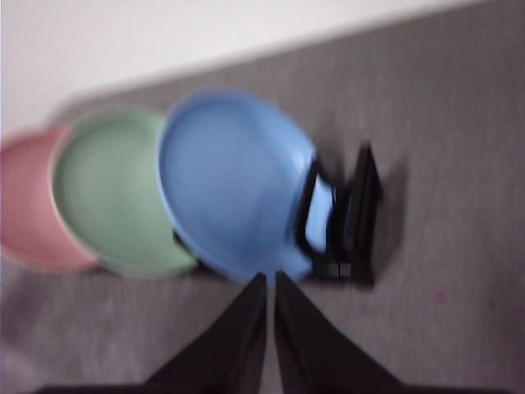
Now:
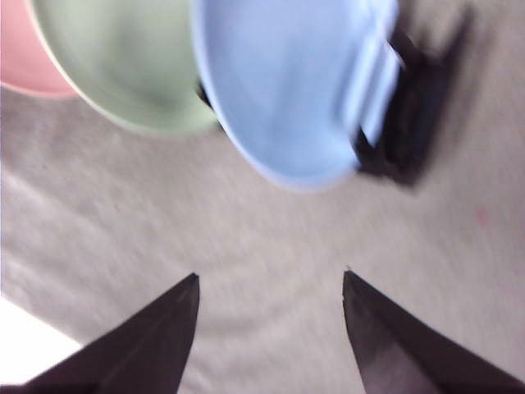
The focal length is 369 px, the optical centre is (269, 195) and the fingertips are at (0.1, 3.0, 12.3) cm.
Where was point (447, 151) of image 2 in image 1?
[393, 252]
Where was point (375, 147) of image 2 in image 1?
[324, 253]
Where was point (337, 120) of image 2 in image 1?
[288, 237]
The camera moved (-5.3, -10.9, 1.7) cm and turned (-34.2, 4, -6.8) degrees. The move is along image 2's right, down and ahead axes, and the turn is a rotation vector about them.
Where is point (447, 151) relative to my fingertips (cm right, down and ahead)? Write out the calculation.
Match in image 1: (393, 252)
Lens distortion: small
With the camera's turn undone = (393, 252) rotated by (34.2, -4, 6.8) degrees = (379, 36)
Parallax in y = 36 − 151 = -115 px
Pixels from centre = 36 − 195 = -159 px
Depth = (focal length × move down − pixels from centre × move ahead) ÷ parallax = (369 × (-10.9) − (-159) × 1.7) ÷ (-115) = (-4022.1 − (-270.3)) ÷ (-115) = -3751.8 ÷ (-115) = 32.6 cm
Right of the camera = (x − centre x) × depth ÷ focal length = (447 − 269) × 32.6 ÷ 369 = 15.7 cm
Down from the camera = (y − centre y) × depth ÷ focal length = (151 − 195) × 32.6 ÷ 369 = -3.9 cm
From the fingertips = (right, down, depth) − fingertips = (15.7, -3.9, 32.6) − (0.1, 3.0, 12.3) = (15.6, -6.9, 20.3) cm
Would the fingertips close on that exact spot? no
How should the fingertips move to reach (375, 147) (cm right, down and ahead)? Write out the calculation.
Match in image 1: (324, 253)
Lens distortion: small
With the camera's turn undone = (324, 253) rotated by (34.2, -4, 6.8) degrees = (307, 27)
Parallax in y = 27 − 147 = -120 px
Pixels from centre = 27 − 195 = -168 px
Depth = (focal length × move down − pixels from centre × move ahead) ÷ parallax = (369 × (-10.9) − (-168) × 1.7) ÷ (-120) = (-4022.1 − (-285.6)) ÷ (-120) = -3736.5 ÷ (-120) = 31.1 cm
Right of the camera = (x − centre x) × depth ÷ focal length = (375 − 269) × 31.1 ÷ 369 = 8.9 cm
Down from the camera = (y − centre y) × depth ÷ focal length = (147 − 195) × 31.1 ÷ 369 = -4.0 cm
From the fingertips = (right, down, depth) − fingertips = (8.9, -4.0, 31.1) − (0.1, 3.0, 12.3) = (8.8, -7.0, 18.8) cm
Would the fingertips close on that exact spot? no
